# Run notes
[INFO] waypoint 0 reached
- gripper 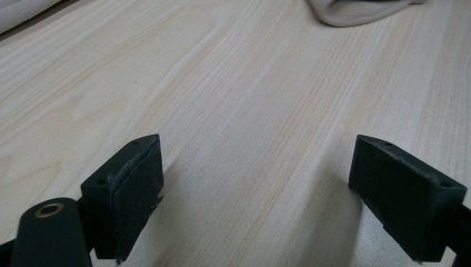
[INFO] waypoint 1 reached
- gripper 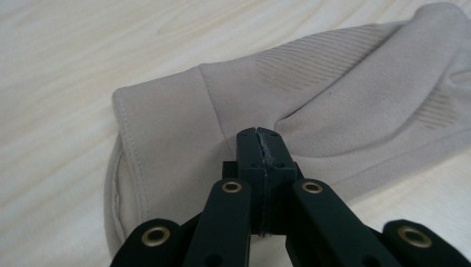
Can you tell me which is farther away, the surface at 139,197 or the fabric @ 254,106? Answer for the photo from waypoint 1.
the fabric @ 254,106
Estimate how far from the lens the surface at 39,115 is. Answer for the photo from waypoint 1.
13.3 cm
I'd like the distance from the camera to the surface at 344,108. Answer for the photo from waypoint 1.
11.3 cm
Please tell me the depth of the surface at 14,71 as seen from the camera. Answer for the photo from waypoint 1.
14.6 cm
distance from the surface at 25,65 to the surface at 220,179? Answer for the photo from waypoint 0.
12.9 cm
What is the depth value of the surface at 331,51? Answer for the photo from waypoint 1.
13.8 cm
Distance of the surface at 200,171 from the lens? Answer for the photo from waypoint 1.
10.0 cm
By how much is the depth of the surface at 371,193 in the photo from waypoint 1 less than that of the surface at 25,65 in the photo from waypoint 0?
4.0 cm
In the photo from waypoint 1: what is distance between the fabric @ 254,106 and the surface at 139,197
6.6 cm
